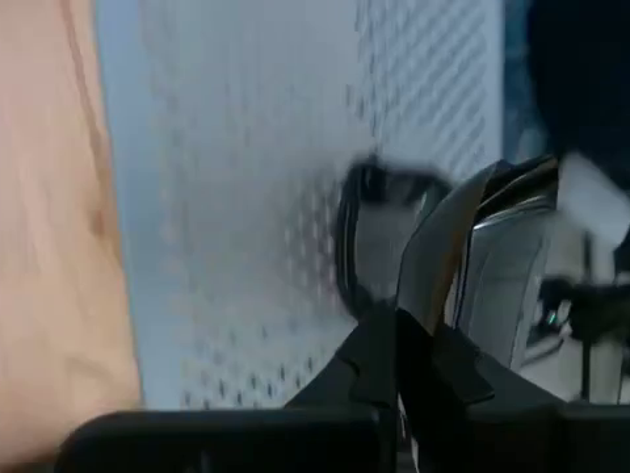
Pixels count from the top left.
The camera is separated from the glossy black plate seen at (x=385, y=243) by 0.222 metres.
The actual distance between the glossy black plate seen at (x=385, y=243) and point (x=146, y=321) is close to 0.121 metres.
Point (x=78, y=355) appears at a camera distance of 0.325 metres.
